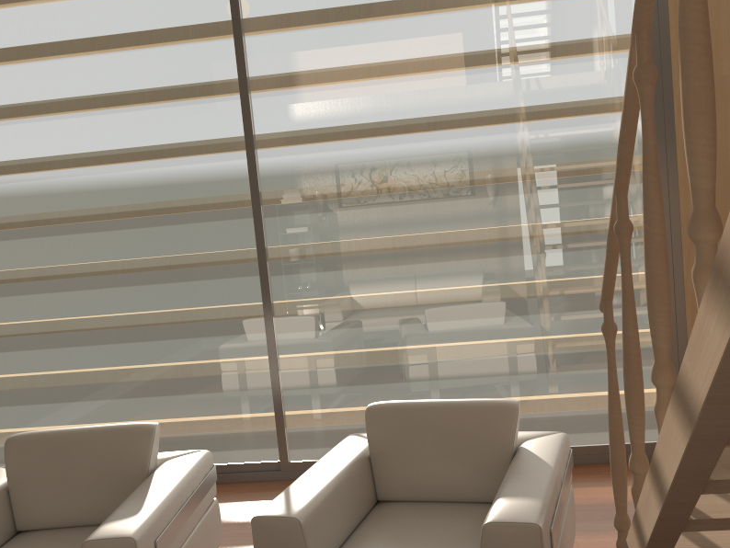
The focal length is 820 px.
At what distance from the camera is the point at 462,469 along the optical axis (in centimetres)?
288

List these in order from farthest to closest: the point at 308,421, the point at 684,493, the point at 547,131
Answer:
the point at 308,421 > the point at 547,131 > the point at 684,493

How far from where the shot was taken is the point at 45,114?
15.2ft

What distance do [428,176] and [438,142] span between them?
19 centimetres

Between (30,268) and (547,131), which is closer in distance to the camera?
(547,131)

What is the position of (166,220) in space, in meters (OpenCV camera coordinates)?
(-1.10, -0.30, 4.58)

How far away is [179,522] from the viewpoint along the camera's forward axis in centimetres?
279

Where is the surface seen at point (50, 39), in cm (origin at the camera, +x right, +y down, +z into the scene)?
(-173, -129, 458)

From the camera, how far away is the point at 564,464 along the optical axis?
280 cm

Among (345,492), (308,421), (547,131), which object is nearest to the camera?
(345,492)

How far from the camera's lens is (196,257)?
4573mm

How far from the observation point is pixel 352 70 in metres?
4.32

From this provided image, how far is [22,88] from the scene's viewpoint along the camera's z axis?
4.63 m

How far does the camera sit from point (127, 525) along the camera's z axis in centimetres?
251

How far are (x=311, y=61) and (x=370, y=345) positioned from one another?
155 centimetres

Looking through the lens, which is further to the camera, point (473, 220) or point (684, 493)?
point (473, 220)

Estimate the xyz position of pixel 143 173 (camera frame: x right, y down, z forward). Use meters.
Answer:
(-1.22, -0.56, 4.57)

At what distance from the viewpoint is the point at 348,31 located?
4.30 meters

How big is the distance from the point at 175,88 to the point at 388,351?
1.84m

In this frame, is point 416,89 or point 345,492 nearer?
point 345,492

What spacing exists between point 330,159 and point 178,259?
1.03 meters

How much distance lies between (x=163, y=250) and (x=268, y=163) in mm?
782

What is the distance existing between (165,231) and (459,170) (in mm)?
1663
